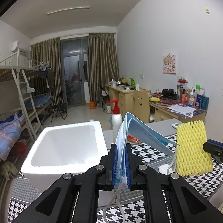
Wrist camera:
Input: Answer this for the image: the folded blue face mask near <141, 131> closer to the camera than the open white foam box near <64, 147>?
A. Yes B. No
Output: A. Yes
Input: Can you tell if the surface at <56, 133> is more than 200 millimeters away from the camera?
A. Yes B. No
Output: A. Yes
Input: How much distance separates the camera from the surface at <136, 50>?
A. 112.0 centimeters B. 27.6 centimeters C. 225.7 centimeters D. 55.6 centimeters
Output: C. 225.7 centimeters
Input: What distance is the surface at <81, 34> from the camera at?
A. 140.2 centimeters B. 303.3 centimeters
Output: B. 303.3 centimeters
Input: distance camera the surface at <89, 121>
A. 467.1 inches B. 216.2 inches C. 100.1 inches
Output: C. 100.1 inches
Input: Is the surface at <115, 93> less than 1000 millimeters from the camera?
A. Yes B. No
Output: B. No
